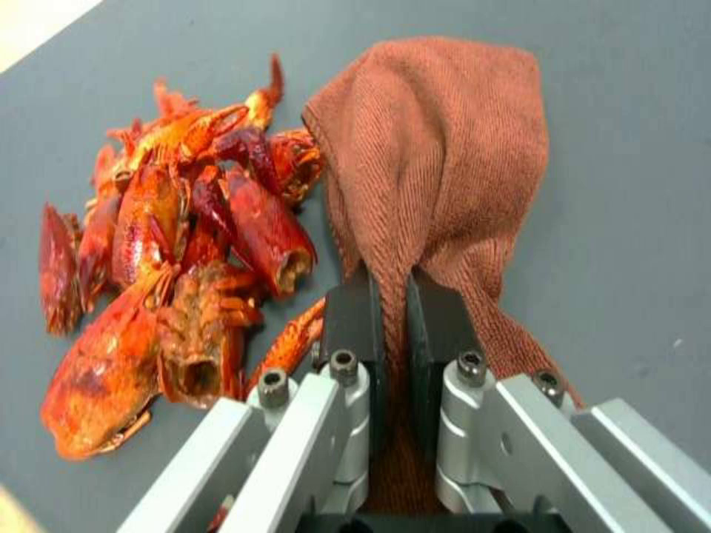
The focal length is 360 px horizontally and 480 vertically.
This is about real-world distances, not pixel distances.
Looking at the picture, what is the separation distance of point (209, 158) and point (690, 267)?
0.712ft

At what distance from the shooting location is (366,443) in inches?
3.51

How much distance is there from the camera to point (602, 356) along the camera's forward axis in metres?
0.126

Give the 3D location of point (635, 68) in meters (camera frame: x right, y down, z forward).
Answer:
(0.156, -0.087, 0.201)

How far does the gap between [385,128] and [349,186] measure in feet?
0.074

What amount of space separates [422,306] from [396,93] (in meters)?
0.076

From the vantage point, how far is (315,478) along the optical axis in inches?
2.74

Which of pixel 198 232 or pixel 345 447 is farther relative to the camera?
pixel 198 232

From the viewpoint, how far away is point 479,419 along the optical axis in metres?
0.083

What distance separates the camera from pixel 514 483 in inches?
2.91

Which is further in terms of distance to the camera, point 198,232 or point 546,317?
point 198,232

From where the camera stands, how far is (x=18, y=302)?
0.626 ft

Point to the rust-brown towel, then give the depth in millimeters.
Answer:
[433,156], 142 millimeters

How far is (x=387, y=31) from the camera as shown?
0.266 metres

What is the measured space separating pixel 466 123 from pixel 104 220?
0.604 feet

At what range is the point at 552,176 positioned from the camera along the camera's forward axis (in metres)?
0.171

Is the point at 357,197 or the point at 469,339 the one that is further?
the point at 357,197

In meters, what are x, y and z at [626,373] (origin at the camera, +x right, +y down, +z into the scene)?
(0.091, 0.025, 0.122)
